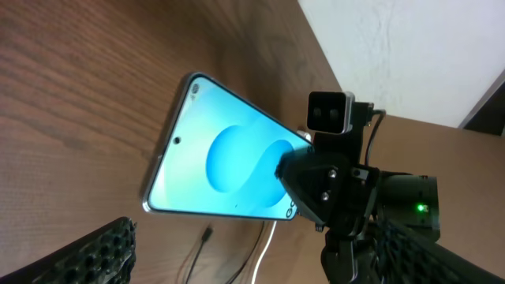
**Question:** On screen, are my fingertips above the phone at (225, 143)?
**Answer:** no

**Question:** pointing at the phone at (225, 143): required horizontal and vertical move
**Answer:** 1.5 cm left, then 1.1 cm up

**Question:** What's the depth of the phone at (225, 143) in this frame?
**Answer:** 13.9 cm

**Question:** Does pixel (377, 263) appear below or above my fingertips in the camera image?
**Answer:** below

